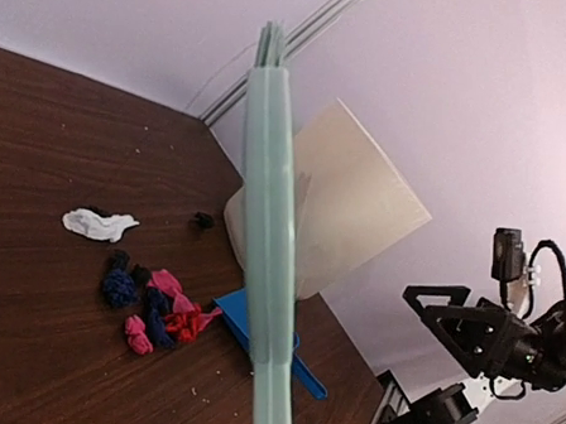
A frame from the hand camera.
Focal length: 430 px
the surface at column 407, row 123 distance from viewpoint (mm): 846
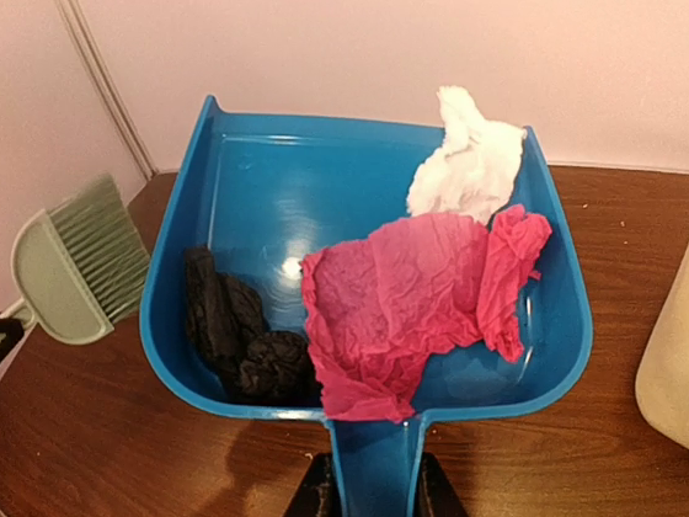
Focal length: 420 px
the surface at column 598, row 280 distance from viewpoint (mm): 411
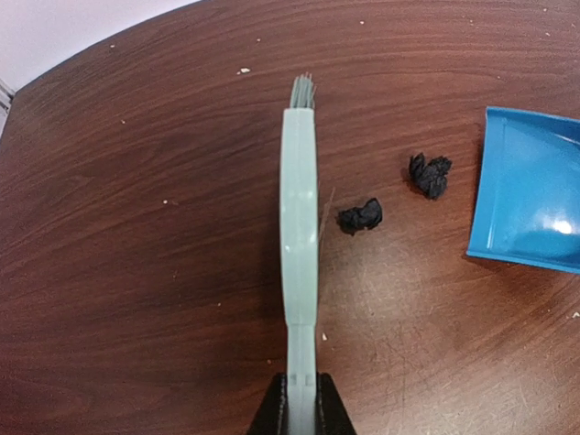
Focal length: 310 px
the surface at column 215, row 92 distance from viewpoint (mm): 260
